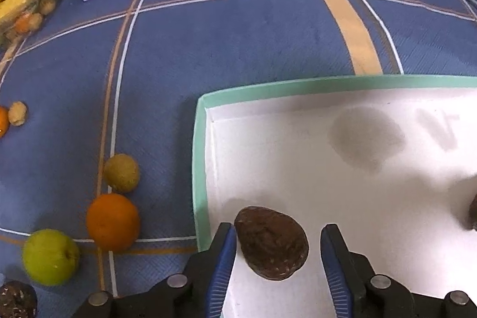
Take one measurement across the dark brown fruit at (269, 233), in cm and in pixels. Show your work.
Physical size ≈ 4.0 cm
Endpoints: (261, 206), (285, 279)
Size in pixels = √((285 − 261)² + (279 − 206)²) = 77 px
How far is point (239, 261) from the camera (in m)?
0.151
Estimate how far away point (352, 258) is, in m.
0.082
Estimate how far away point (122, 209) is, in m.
0.138
